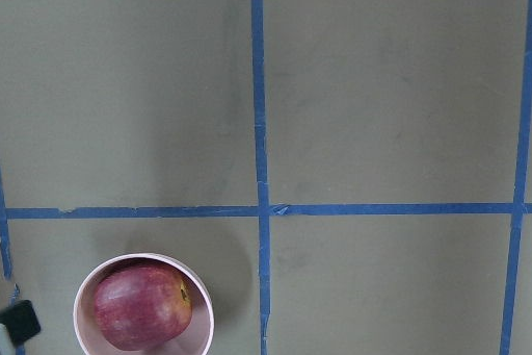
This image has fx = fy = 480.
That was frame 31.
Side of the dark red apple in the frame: left.
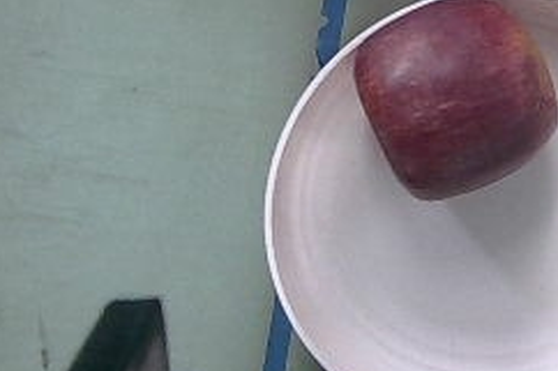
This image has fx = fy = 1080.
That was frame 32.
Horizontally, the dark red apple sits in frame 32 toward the right.
